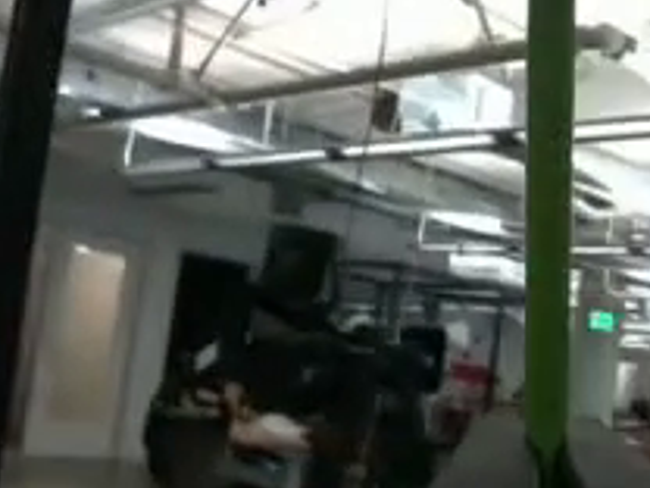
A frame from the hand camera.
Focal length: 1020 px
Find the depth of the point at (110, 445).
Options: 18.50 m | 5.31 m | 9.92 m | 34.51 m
5.31 m
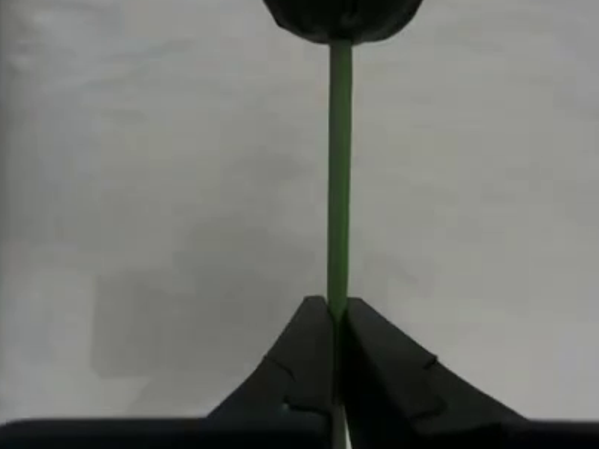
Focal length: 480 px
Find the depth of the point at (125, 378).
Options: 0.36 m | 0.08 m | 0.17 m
0.17 m
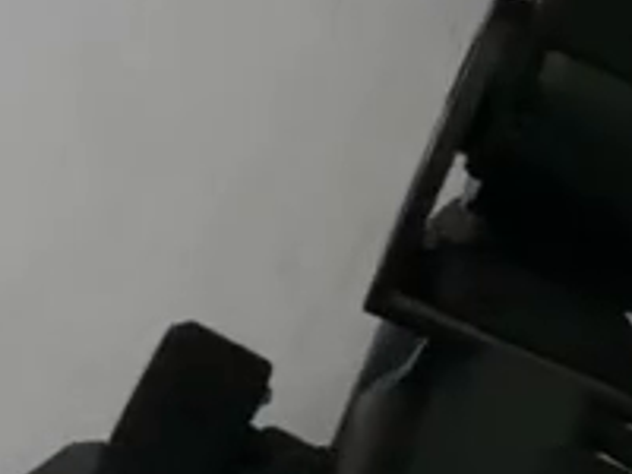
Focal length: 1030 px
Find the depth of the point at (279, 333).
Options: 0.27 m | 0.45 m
0.45 m
